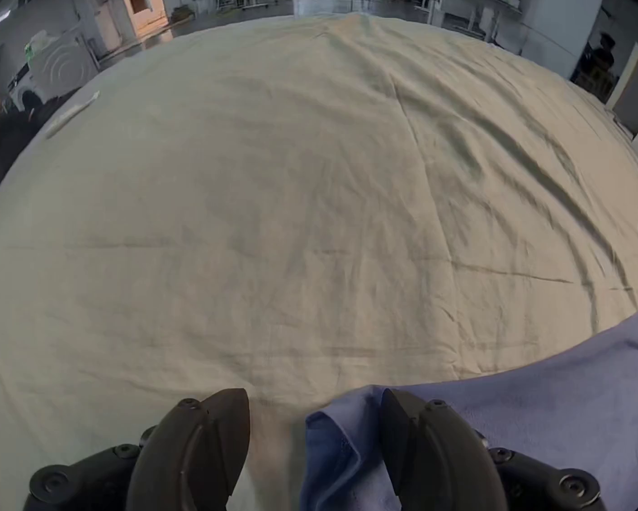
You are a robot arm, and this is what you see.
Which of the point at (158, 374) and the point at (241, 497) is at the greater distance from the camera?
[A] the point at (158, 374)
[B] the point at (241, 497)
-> [A]
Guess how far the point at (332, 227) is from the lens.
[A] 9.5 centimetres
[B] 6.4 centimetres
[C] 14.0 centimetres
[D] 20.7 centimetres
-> [C]
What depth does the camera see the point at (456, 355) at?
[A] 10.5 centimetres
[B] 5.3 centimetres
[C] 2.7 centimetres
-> [A]
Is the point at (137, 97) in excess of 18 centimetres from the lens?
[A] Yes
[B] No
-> [A]
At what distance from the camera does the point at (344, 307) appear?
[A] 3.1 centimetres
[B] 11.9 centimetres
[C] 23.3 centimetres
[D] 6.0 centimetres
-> [B]
